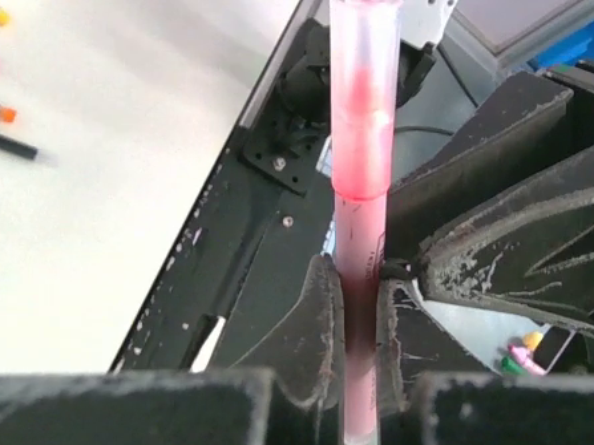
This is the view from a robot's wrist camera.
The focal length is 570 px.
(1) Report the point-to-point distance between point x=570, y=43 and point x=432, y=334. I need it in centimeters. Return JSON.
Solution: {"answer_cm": 83.3}
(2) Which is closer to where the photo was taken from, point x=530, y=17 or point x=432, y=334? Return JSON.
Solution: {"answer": "point x=432, y=334"}
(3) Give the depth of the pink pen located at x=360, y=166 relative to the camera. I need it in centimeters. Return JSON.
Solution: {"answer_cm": 11.0}
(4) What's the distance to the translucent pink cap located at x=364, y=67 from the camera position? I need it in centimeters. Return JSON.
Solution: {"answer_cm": 9.9}
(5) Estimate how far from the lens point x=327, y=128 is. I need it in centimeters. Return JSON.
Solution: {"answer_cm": 55.6}
